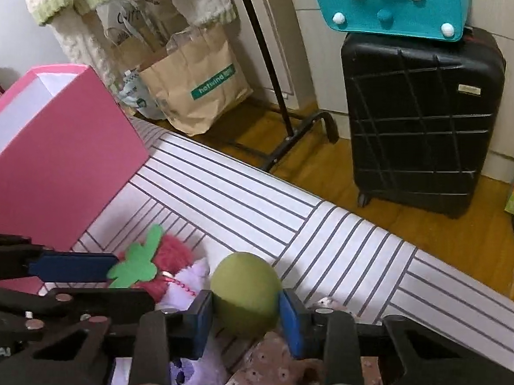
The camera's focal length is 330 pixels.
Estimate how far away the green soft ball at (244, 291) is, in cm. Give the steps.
True span ≈ 3.8 cm
Edge pixels: (238, 336), (250, 253)
Apparent span = sqrt((250 - 238)^2 + (336 - 253)^2) = 84 px
Depth = focal length * true span / apparent span = 330 * 3.8 / 84 = 14.9 cm
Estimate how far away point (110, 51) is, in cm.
86.6
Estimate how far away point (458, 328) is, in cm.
14.1
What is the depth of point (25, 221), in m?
0.217
